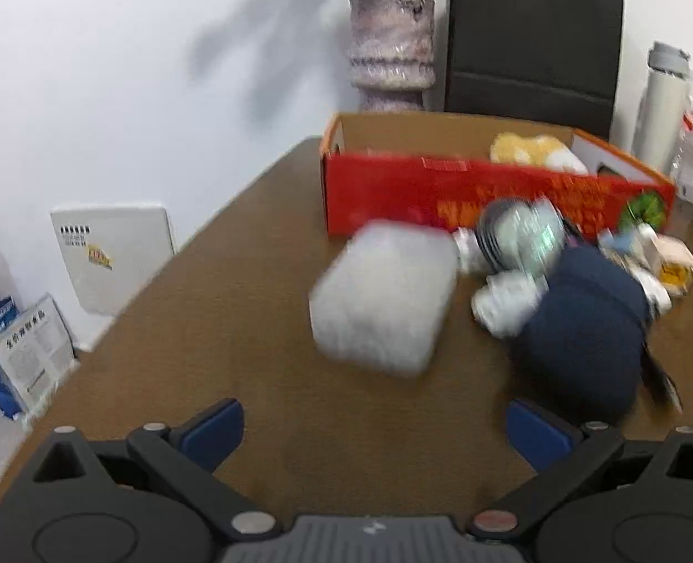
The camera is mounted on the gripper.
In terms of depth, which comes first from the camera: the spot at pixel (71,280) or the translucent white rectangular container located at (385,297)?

The translucent white rectangular container located at (385,297).

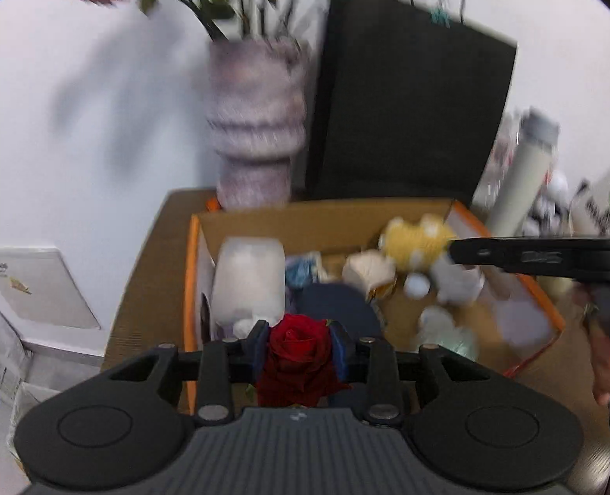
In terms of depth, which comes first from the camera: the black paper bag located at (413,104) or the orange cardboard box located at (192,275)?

The orange cardboard box.

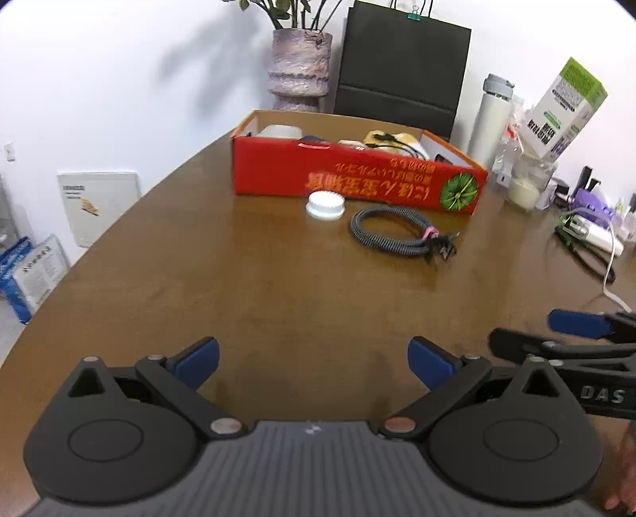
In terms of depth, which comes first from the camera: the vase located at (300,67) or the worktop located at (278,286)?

The worktop.

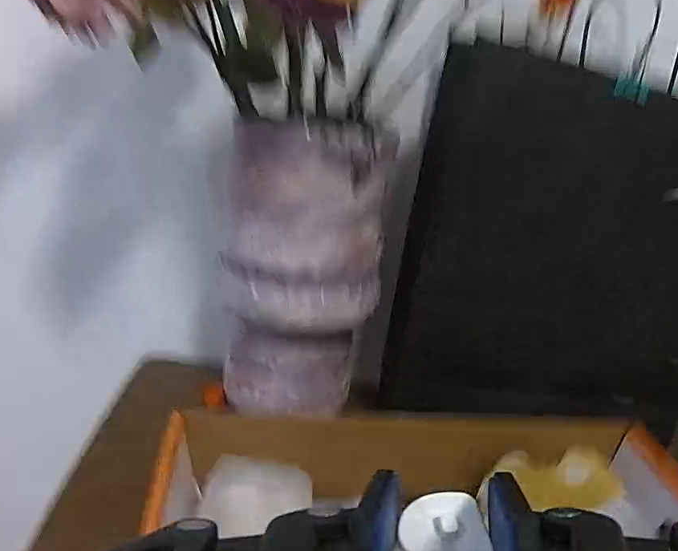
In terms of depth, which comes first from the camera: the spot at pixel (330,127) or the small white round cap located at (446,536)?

The small white round cap located at (446,536).

